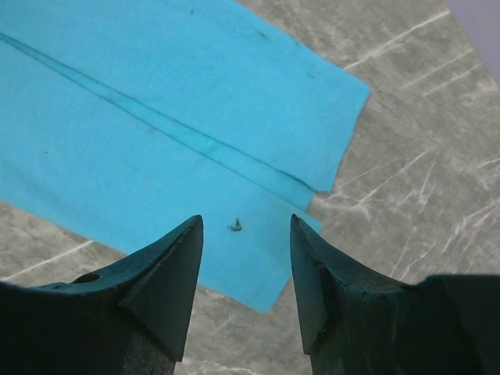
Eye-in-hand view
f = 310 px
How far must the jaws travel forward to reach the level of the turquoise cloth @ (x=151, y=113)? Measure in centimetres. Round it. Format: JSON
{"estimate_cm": 12}
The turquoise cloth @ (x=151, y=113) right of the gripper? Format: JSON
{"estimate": false}
